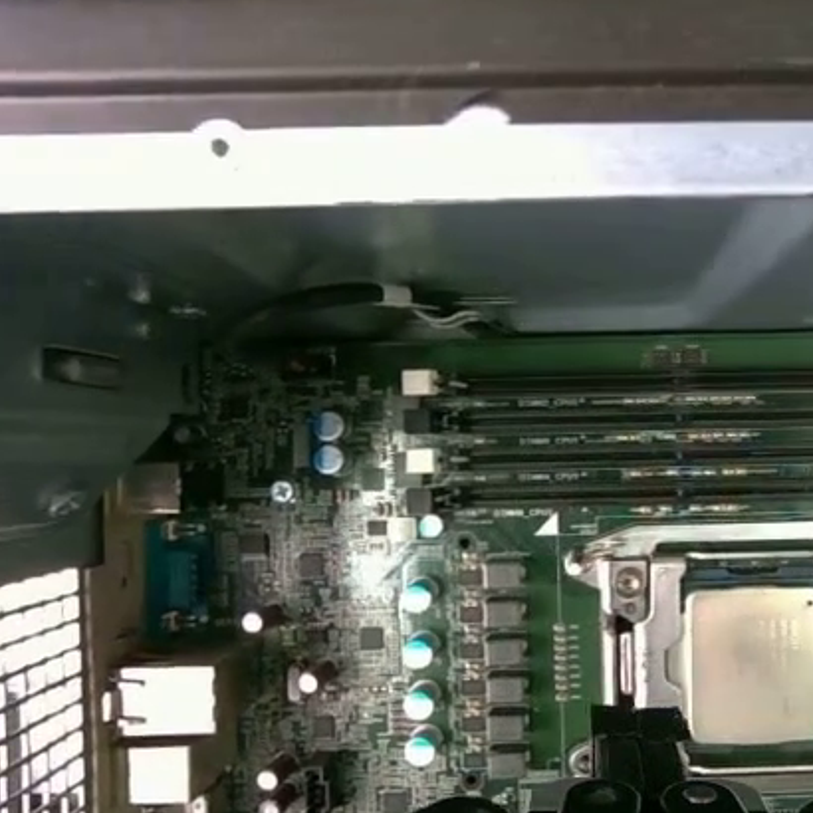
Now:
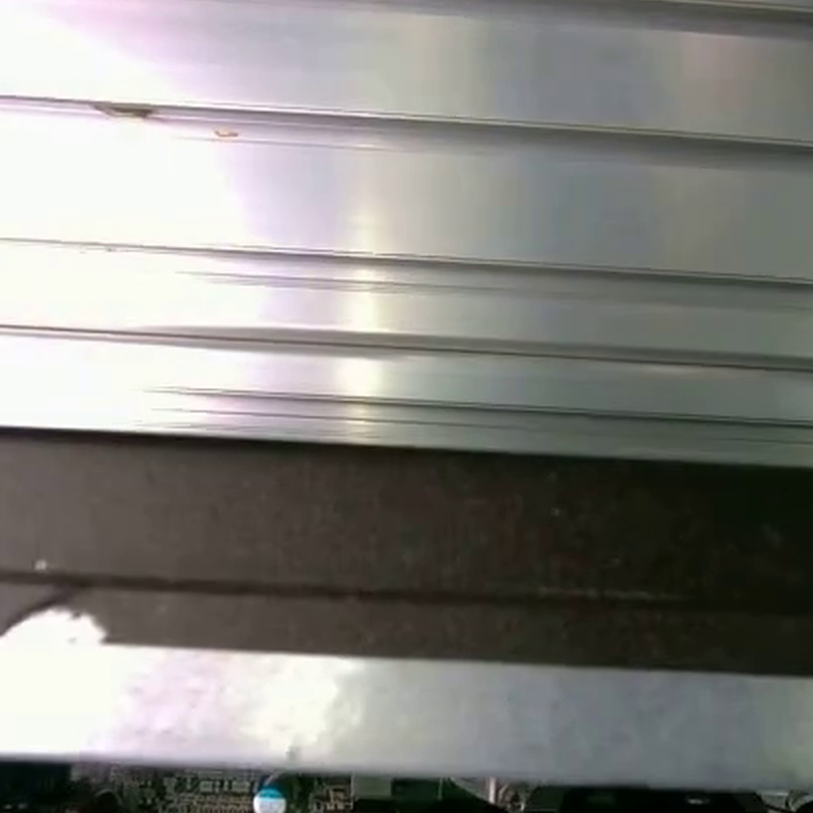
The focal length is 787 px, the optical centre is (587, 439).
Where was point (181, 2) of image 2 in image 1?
out of view
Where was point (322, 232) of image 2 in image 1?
hidden
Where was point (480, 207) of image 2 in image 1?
hidden
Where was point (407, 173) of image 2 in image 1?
hidden
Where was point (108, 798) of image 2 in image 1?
[274, 607]
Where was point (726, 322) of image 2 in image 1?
hidden
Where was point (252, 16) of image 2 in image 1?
out of view
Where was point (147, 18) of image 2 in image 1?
out of view
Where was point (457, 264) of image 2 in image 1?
hidden
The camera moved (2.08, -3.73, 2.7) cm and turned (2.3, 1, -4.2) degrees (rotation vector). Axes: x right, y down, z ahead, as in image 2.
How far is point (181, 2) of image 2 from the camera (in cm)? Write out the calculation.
In image 1: out of view, so can't triangulate
Depth by eye ≈ 20.5 cm
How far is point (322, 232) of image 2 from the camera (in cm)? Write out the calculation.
In image 1: hidden, so can't triangulate
Depth by eye ≈ 21.4 cm
